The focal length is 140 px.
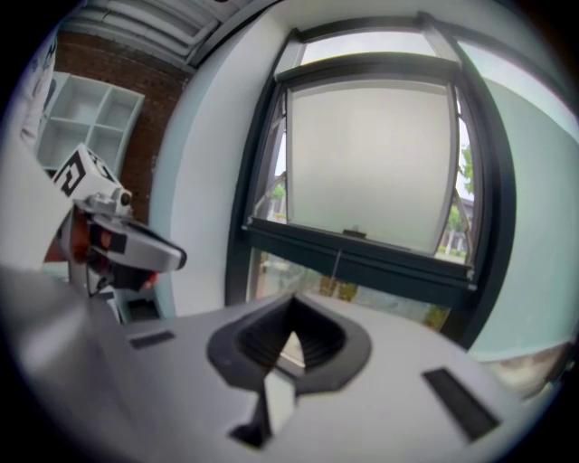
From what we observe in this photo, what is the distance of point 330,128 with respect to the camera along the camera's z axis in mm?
568

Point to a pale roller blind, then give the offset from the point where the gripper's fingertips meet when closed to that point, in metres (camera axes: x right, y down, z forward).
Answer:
(365, 163), offset (0.340, -0.346, 0.435)

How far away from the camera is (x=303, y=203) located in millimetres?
781

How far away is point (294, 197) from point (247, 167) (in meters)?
0.339

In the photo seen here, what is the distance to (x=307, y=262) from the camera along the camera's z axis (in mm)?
441

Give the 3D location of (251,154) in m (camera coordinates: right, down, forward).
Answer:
(-0.180, -0.324, 0.545)

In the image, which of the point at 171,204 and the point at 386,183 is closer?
the point at 171,204

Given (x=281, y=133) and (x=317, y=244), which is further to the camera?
(x=281, y=133)

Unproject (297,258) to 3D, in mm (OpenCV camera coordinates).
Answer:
(16, 106, 459)

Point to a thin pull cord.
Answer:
(336,265)

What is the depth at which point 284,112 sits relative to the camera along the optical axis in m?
0.596

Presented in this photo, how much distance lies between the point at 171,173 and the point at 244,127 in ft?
1.209

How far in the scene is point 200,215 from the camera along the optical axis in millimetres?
454

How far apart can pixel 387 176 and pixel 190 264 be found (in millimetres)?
897

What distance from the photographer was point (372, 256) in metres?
0.334

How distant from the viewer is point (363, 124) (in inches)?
19.09

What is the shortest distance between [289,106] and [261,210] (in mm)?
594

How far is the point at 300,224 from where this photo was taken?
79.3cm
